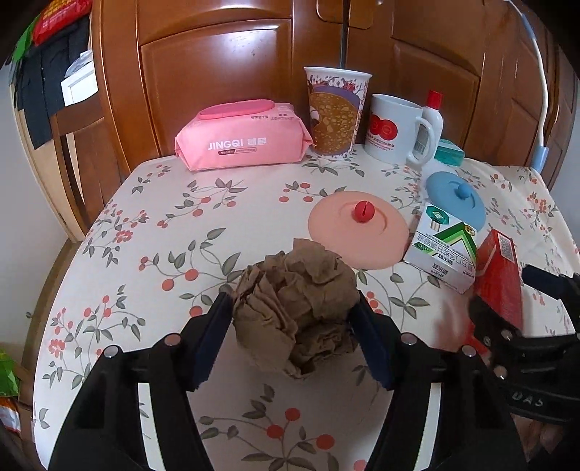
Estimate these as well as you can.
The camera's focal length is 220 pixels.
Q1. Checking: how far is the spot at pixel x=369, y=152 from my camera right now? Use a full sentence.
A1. In this image, the depth of the spot at pixel x=369, y=152 is roughly 30.9 centimetres.

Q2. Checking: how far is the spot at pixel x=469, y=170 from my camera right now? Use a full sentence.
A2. In this image, the depth of the spot at pixel x=469, y=170 is roughly 31.1 centimetres.

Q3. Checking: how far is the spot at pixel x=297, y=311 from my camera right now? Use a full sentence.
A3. In this image, the depth of the spot at pixel x=297, y=311 is roughly 9.6 centimetres.

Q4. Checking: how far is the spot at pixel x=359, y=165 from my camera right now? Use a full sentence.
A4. In this image, the depth of the spot at pixel x=359, y=165 is roughly 28.6 centimetres.

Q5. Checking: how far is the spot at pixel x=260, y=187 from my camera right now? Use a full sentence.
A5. In this image, the depth of the spot at pixel x=260, y=187 is roughly 24.5 centimetres.

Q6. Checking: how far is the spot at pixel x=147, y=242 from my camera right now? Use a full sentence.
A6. In this image, the depth of the spot at pixel x=147, y=242 is roughly 18.9 centimetres.

